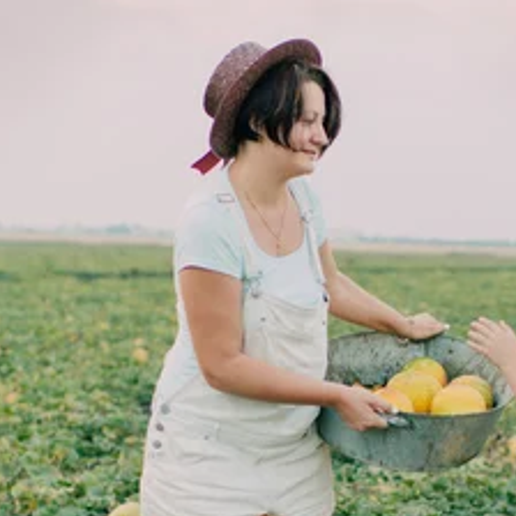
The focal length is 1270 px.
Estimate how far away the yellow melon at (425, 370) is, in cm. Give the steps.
Endpoints: (404, 365), (448, 382)
Actual size ~ 14.8 cm
Size in the image = sqrt((448 - 404)**2 + (382 - 365)**2) = 47 px
Depth = focal length * actual size / size in the image = 1270 * 14.8 / 47 = 399.9 cm
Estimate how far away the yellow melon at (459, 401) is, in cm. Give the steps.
Endpoints: (430, 403), (488, 403)
Actual size ~ 16.8 cm
Size in the image = 488 - 430 = 58 px
Depth = focal length * actual size / size in the image = 1270 * 16.8 / 58 = 367.9 cm
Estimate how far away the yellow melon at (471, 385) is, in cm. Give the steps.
Endpoints: (454, 377), (493, 402)
Actual size ~ 14.2 cm
Size in the image = sqrt((493 - 454)**2 + (402 - 377)**2) = 46 px
Depth = focal length * actual size / size in the image = 1270 * 14.2 / 46 = 392.0 cm
